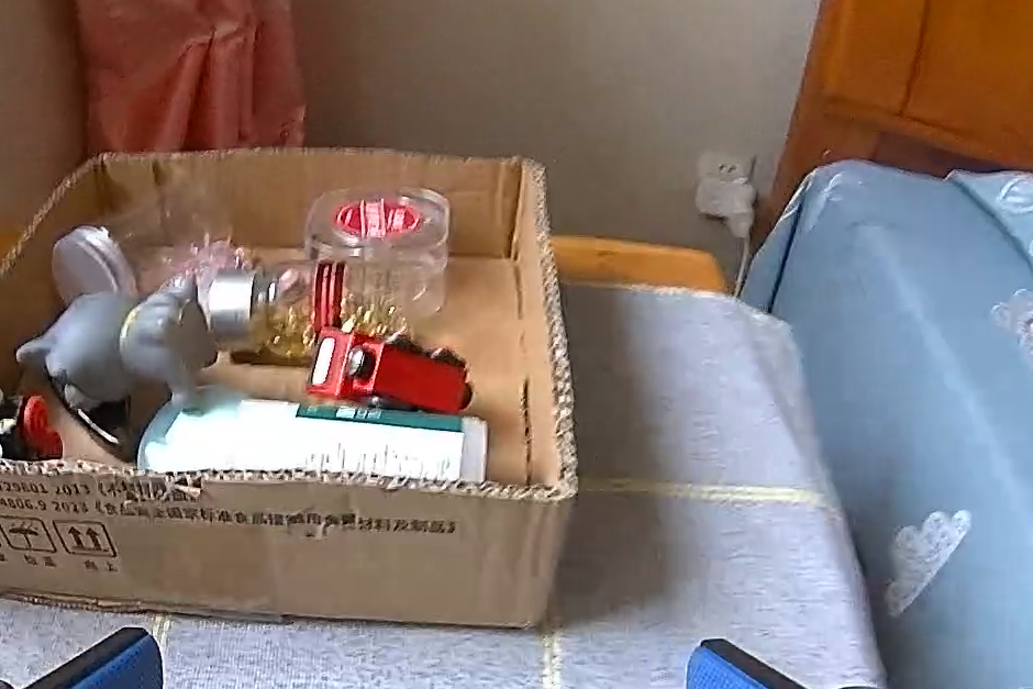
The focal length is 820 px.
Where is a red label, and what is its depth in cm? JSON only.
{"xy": [373, 215], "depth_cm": 40.8}
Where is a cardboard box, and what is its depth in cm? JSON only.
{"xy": [60, 533], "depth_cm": 26.4}
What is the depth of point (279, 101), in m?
0.889
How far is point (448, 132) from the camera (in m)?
1.143
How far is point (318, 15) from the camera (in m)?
1.022
